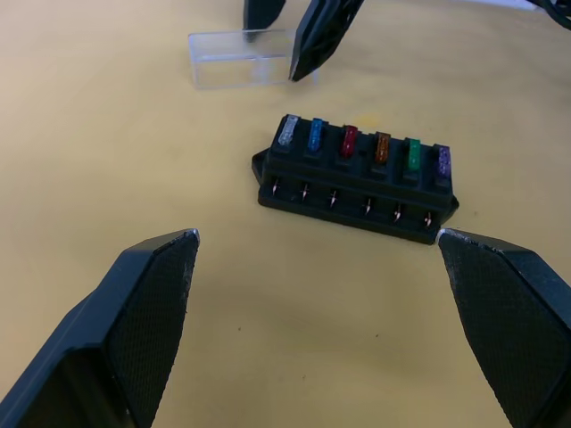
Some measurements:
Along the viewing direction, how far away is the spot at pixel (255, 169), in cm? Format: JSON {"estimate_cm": 18}
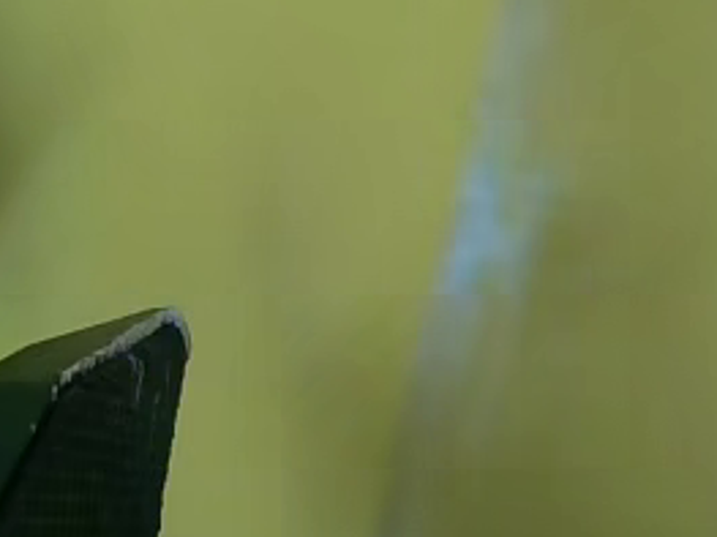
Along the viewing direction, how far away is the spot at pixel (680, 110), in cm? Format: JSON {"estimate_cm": 11}
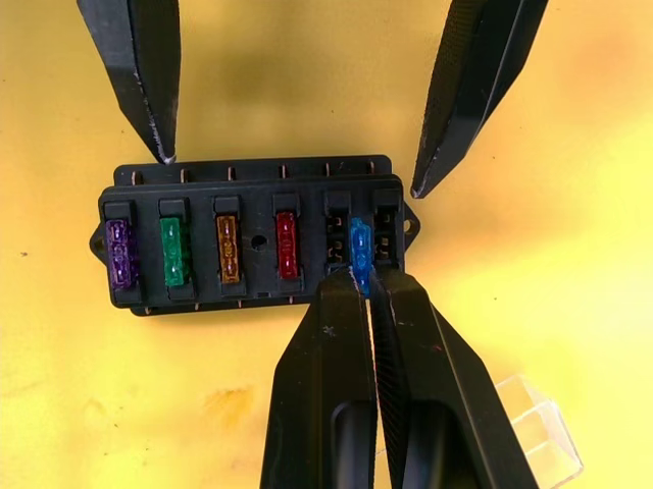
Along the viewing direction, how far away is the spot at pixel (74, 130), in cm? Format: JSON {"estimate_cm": 13}
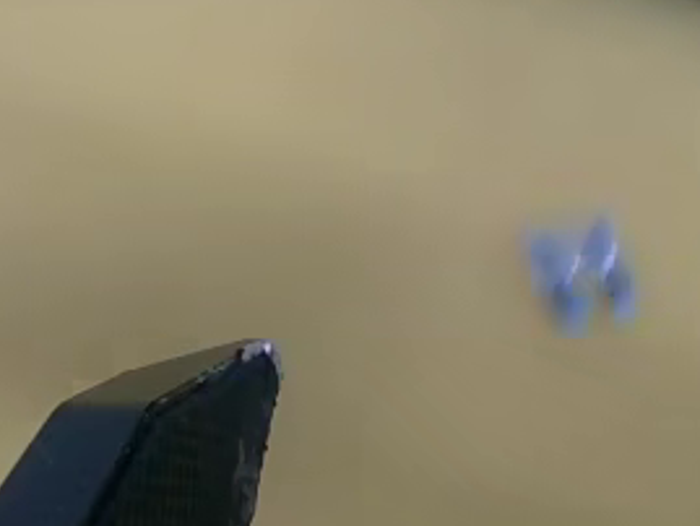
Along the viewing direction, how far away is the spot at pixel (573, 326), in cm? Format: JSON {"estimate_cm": 16}
